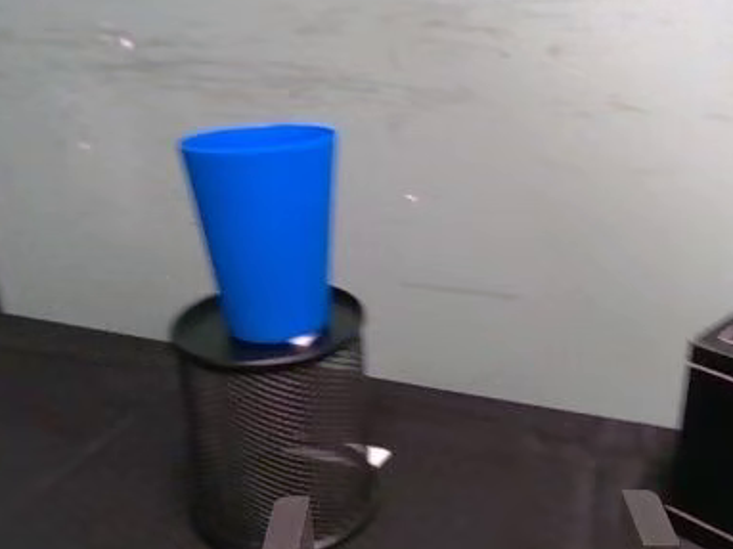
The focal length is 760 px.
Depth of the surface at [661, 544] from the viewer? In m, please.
0.142
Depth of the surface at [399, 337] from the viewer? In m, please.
0.793
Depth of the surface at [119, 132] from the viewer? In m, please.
0.860
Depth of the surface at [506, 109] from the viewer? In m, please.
0.654
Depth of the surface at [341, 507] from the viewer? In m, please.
0.336
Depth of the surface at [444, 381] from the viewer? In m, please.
0.789
